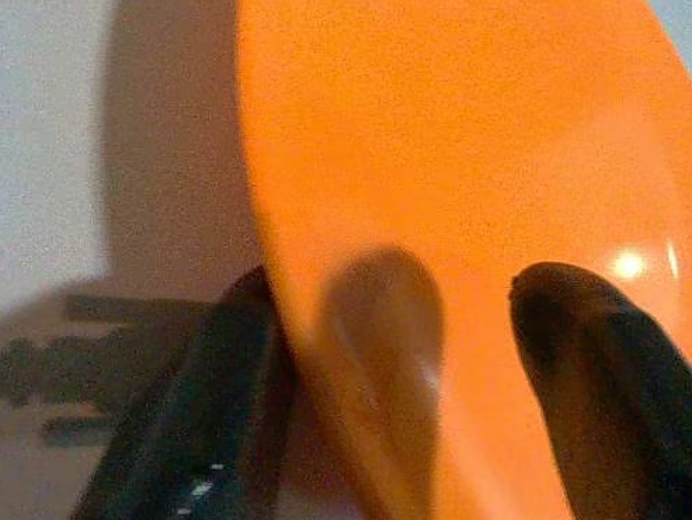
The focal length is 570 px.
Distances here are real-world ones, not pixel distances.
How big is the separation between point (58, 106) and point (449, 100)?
8.2 cm

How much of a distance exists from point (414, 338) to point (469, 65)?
0.244ft

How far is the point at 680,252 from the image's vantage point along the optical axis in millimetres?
186

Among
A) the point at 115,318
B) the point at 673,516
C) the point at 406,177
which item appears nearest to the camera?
the point at 673,516

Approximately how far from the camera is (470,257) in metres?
0.121

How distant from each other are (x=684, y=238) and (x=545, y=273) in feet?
0.420

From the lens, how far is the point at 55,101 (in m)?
0.087

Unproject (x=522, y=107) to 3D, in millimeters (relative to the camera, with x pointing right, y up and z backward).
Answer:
(47, 40, -148)

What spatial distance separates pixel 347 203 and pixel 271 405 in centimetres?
4.1

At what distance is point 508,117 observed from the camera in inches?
5.65

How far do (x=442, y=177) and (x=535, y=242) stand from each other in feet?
0.111

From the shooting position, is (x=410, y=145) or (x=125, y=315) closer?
(x=125, y=315)

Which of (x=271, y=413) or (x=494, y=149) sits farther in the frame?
(x=494, y=149)

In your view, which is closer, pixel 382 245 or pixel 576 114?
pixel 382 245

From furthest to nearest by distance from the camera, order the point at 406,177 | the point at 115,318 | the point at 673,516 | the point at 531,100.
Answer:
the point at 531,100, the point at 406,177, the point at 115,318, the point at 673,516

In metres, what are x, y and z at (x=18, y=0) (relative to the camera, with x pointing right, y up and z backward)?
(-0.050, 0.039, -0.087)

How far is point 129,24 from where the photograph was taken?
0.095 m

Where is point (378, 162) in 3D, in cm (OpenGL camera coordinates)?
(0.6, 1.9, -11.2)

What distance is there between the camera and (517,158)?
14.3cm

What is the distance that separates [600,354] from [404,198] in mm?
54

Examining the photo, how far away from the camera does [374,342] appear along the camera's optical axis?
9.3cm

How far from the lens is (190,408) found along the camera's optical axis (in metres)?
0.064

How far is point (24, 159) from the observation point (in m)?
0.084
